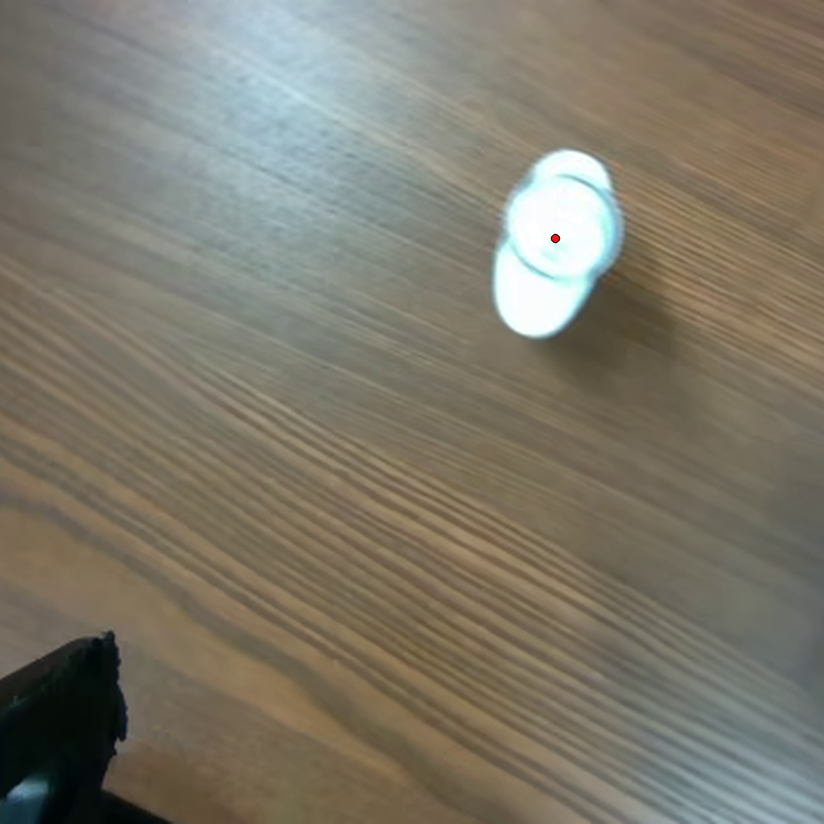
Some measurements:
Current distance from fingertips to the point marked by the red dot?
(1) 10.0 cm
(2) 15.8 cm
2
